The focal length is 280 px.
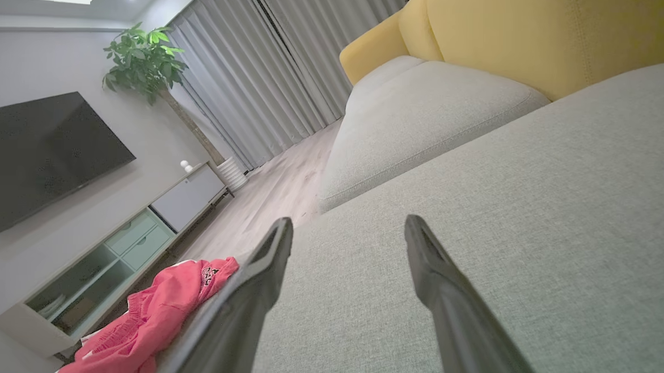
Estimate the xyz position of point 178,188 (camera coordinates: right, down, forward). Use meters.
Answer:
(-1.421, 0.021, 2.637)

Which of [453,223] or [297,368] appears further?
[453,223]

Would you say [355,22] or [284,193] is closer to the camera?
[284,193]

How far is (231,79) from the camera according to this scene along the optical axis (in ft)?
12.569

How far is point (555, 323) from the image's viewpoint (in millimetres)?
155

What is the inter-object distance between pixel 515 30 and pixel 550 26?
0.129 m

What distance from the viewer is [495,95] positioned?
1.937ft

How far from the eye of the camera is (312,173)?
227.4 centimetres

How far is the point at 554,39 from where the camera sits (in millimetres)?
489

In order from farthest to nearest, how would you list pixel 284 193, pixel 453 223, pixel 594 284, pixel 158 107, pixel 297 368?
pixel 158 107 → pixel 284 193 → pixel 453 223 → pixel 297 368 → pixel 594 284

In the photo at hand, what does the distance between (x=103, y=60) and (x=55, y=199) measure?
70.62 inches

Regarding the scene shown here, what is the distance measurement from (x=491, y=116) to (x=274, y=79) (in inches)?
142.20

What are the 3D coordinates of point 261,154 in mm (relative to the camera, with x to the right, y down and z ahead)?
(-1046, -470, 4219)

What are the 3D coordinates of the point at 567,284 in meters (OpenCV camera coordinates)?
(0.154, 0.064, 0.168)

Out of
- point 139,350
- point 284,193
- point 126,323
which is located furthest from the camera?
point 284,193

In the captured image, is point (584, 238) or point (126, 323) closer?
point (584, 238)

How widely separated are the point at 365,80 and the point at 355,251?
7.127 ft

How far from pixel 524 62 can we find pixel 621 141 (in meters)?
0.468

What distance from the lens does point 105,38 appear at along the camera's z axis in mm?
3145

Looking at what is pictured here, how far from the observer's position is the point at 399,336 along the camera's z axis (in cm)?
20.4

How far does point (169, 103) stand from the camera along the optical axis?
3264 mm

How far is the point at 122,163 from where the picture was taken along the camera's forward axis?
2566mm

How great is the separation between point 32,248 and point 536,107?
2779 millimetres
